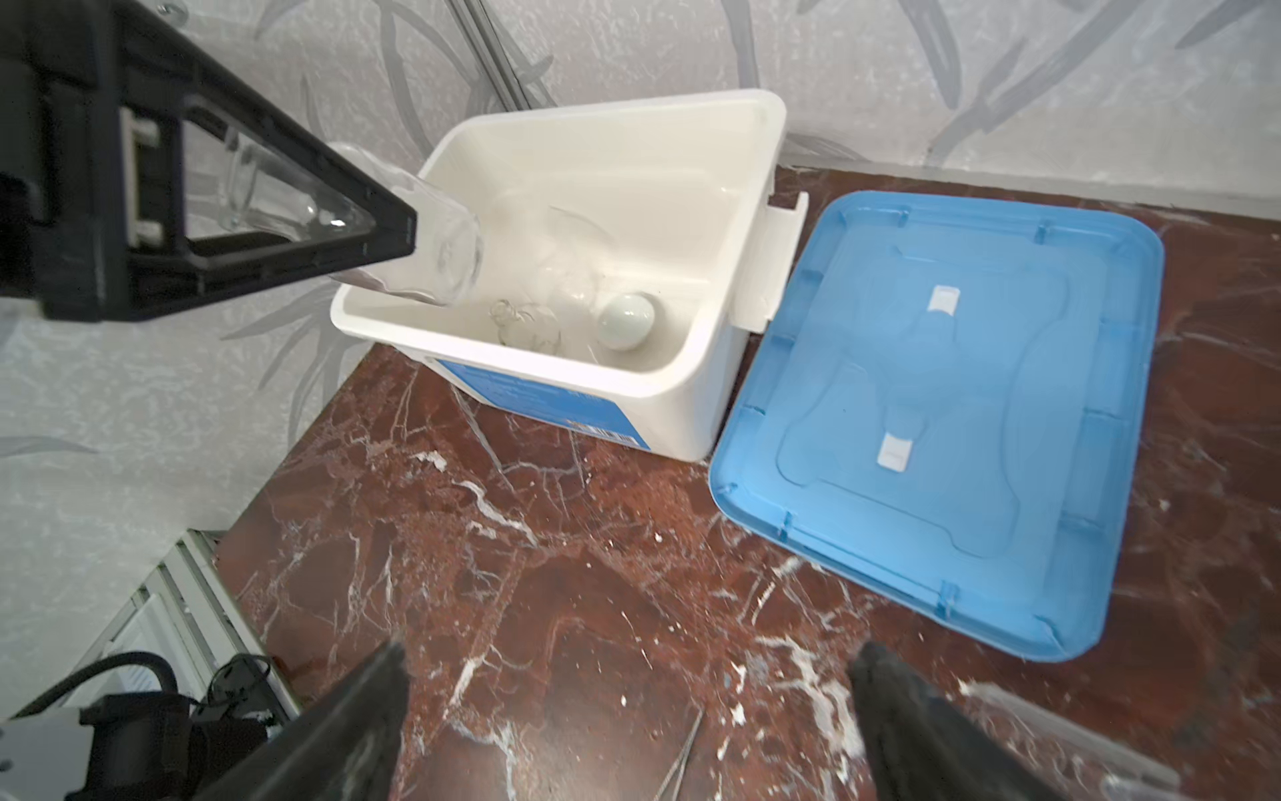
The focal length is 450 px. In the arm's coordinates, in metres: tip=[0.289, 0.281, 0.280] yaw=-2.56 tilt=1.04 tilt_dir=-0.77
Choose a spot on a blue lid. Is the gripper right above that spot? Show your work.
Blue lid: at (927, 452)
Going straight down, the gripper lands at: (749, 678)
Offset right in the picture: about 0.150 m
Offset up in the picture: about 0.136 m
Picture right, in the arm's axes = (cos(yaw), sin(yaw)) = (cos(-2.56), sin(-2.56)) = (-0.836, -0.549)
Picture up, in the arm's axes = (-sin(yaw), cos(yaw)) = (0.549, -0.836)
Move = offset right * picture right + offset up * picture up = 0.150 * (-0.836, -0.549) + 0.136 * (0.549, -0.836) = (-0.051, -0.196) m
Goal = tip + move = (0.289, 0.281) + (-0.051, -0.196) = (0.238, 0.085) m
Length of the move = sqrt((-0.051)^2 + (-0.196)^2) = 0.203 m
Lined up (within 0.02 m)? 0.203 >= 0.02, so no
